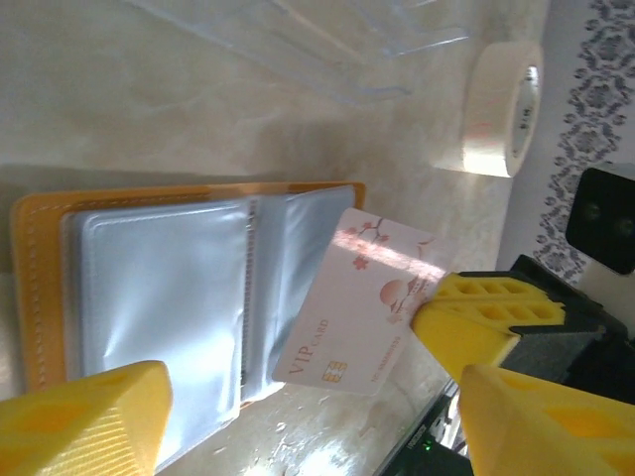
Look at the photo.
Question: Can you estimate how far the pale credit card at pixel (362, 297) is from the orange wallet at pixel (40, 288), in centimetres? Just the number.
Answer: 11.0

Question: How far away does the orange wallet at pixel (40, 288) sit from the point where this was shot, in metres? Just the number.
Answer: 0.098

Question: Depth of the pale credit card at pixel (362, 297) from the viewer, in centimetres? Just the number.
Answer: 16.1

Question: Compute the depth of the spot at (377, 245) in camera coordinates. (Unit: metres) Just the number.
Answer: 0.151

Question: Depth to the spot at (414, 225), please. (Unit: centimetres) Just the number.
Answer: 30.0

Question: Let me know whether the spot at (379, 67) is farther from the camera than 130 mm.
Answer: yes

